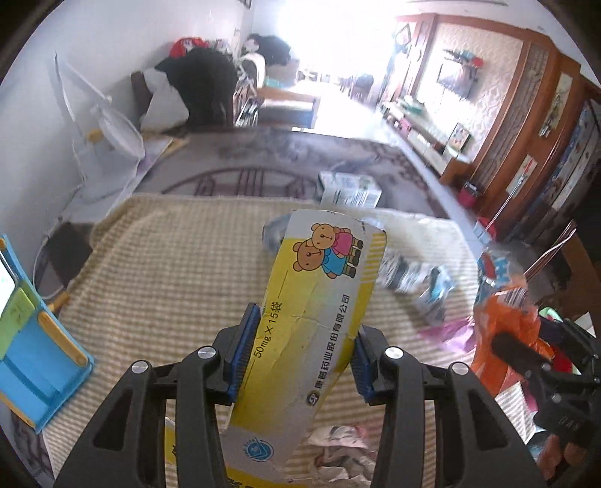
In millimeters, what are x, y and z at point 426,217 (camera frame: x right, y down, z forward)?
(262, -74, 428)

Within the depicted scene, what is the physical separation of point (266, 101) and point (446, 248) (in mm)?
1874

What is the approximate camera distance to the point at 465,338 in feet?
0.81

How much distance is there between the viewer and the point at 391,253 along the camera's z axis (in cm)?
34.3

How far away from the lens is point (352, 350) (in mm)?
88

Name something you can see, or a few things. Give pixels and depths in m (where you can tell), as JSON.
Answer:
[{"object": "silvery-blue wrapper", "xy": [421, 282], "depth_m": 0.273}, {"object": "blue stand", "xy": [38, 357]}, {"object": "grey rug", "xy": [263, 158], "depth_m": 0.477}, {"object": "white printed box", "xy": [349, 190], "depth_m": 0.380}, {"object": "flattened yellow-and-grey medicine box", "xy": [312, 319], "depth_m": 0.085}, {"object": "beige checked mat", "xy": [169, 263], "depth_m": 0.279}]

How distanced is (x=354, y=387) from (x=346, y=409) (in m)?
0.03

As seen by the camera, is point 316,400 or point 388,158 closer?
point 316,400

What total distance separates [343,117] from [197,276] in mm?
3478

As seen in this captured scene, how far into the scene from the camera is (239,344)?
8.1 centimetres

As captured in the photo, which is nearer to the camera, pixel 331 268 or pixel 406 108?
pixel 331 268

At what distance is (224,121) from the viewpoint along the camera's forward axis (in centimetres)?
71.7

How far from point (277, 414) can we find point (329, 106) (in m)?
4.06

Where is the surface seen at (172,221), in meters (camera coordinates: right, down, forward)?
(-0.202, -0.050, 0.325)

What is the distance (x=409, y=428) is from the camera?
0.141ft

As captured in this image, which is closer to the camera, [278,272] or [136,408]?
[136,408]

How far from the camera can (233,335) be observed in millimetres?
88

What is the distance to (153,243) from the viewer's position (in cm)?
29.4
